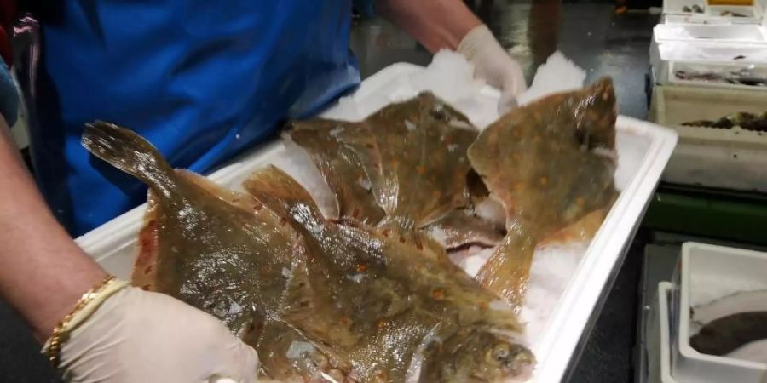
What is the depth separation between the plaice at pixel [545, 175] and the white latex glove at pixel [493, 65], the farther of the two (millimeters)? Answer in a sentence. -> Subtracting the depth of the plaice at pixel [545, 175] from that of the white latex glove at pixel [493, 65] gives 264 mm.
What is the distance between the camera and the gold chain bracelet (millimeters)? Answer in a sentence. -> The gold chain bracelet sits 751 mm from the camera.
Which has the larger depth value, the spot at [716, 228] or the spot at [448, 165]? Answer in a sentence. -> Comparing the spot at [716, 228] with the spot at [448, 165], the object at greater depth is the spot at [716, 228].
